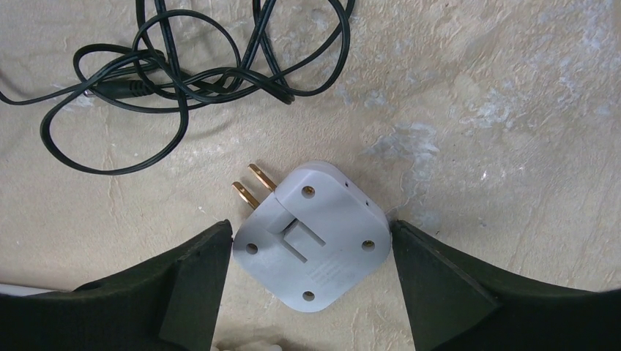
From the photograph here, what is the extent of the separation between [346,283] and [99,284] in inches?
3.64

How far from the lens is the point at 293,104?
0.141 meters

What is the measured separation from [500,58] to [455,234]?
0.078 m

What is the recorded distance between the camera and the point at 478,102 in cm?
13.1

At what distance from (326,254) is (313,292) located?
0.072 feet

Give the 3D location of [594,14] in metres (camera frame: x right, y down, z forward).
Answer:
(0.104, -0.062, 0.117)

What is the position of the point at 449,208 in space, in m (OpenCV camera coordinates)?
(0.061, 0.013, 0.146)

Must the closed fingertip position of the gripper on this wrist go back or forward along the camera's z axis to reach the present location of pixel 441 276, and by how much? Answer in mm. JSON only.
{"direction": "back", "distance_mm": 55}

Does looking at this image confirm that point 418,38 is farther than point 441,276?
Yes

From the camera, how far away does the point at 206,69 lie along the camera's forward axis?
0.462 ft

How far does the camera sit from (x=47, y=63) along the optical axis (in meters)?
0.150

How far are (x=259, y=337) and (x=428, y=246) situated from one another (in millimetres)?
122

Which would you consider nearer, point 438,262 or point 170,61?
point 438,262

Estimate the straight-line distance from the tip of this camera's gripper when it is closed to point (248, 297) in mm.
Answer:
59

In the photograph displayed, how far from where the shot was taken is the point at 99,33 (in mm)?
143

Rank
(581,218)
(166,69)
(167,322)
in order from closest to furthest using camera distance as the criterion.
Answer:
(167,322) → (166,69) → (581,218)

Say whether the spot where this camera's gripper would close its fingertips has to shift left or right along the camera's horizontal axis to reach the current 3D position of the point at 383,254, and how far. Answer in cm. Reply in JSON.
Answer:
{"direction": "right", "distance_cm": 3.0}

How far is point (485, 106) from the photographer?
0.131 meters

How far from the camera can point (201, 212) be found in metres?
0.163

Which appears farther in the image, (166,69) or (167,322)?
(166,69)

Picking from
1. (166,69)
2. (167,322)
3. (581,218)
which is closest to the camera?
(167,322)

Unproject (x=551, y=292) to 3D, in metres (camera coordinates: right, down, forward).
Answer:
(0.051, 0.025, 0.069)

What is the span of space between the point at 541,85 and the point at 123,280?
0.529ft

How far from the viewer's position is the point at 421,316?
111mm

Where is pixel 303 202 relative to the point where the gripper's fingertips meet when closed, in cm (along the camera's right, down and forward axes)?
(-0.3, -1.7, -2.2)

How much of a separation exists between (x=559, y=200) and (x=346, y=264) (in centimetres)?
9.8

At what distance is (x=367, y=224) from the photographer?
0.129 metres
